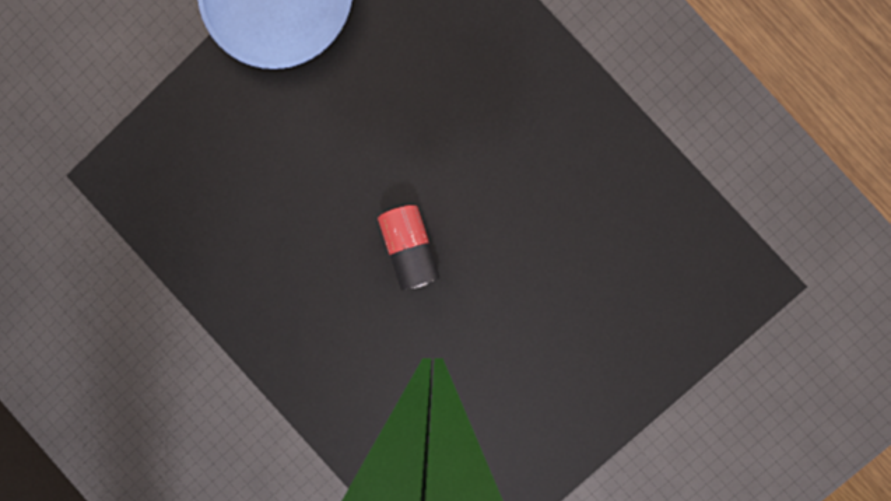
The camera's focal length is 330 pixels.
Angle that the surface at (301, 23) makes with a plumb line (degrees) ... 90 degrees
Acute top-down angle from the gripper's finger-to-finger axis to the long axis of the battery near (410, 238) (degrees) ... 71 degrees
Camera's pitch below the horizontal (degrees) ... 87 degrees
